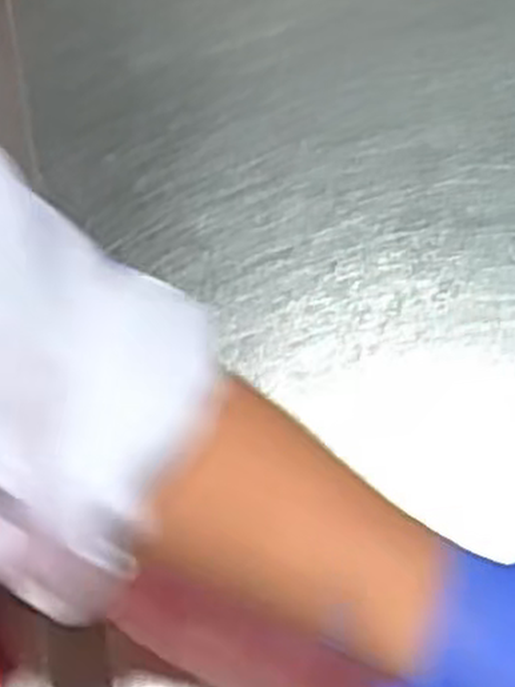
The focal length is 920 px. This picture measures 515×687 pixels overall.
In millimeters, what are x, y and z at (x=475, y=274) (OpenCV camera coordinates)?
(139, -44, 575)

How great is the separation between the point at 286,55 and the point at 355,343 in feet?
0.788

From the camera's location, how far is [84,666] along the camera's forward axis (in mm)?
496

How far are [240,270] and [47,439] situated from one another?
0.300 m

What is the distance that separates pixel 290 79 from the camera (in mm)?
657

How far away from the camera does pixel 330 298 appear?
57.7 centimetres

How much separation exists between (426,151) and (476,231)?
7.0 cm

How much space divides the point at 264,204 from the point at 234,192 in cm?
2.3

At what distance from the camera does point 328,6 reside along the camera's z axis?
0.692m

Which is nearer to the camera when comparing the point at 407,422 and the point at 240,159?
the point at 407,422

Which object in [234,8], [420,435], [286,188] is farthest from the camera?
[234,8]

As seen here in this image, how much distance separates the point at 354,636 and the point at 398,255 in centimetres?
30.5

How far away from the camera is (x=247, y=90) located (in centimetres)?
65.2

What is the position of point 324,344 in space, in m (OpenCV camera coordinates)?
(0.042, 0.000, 0.566)

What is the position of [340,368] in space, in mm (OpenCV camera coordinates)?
(51, 15, 559)

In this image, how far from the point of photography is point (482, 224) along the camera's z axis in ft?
1.929

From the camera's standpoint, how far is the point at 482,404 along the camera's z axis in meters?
0.536

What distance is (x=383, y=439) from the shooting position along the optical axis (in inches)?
21.09

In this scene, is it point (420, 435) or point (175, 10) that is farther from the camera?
point (175, 10)

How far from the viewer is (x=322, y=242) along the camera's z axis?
0.591 metres

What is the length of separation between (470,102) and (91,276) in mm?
395

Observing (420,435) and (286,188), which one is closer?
(420,435)

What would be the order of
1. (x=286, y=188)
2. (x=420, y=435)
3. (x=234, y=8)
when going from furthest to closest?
1. (x=234, y=8)
2. (x=286, y=188)
3. (x=420, y=435)
